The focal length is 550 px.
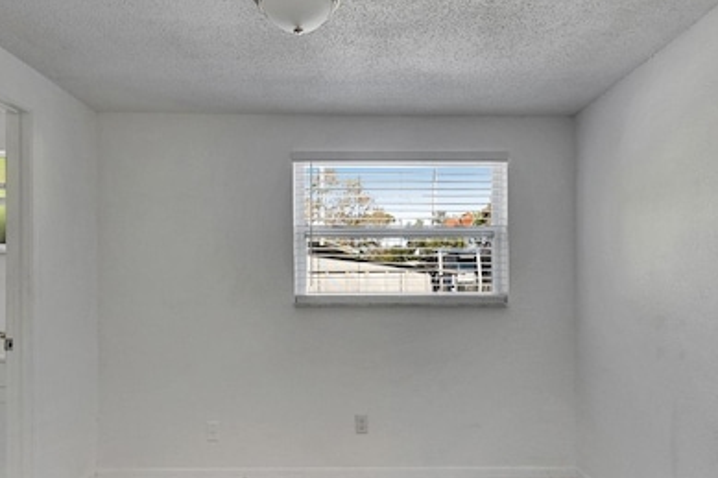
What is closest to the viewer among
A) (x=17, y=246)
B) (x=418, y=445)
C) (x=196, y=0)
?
(x=196, y=0)

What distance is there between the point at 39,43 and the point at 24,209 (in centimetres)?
79

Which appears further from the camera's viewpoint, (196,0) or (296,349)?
(296,349)

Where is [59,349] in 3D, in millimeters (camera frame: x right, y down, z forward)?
(-1619, 607, 2918)

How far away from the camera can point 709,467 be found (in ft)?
6.95

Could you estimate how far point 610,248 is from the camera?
3034 mm

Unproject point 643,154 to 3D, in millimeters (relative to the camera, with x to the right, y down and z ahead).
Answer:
(1381, -402, 2726)

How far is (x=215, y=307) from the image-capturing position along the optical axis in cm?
342

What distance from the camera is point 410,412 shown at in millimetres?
3380

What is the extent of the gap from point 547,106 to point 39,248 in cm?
293

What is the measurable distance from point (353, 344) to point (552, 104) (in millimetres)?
1881

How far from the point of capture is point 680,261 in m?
2.40

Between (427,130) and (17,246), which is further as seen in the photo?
(427,130)

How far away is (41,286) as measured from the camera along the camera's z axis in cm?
276

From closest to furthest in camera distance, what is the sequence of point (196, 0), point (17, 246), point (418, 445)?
point (196, 0) < point (17, 246) < point (418, 445)

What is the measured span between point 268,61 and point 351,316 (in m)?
1.57

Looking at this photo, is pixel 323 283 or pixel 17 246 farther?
pixel 323 283

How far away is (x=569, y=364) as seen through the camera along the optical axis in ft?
11.3

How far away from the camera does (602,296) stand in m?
3.10

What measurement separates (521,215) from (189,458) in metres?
2.59

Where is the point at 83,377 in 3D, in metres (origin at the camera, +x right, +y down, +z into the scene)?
(-1.63, 0.83, 3.18)

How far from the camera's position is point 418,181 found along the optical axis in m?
3.56

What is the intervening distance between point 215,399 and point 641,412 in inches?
94.4
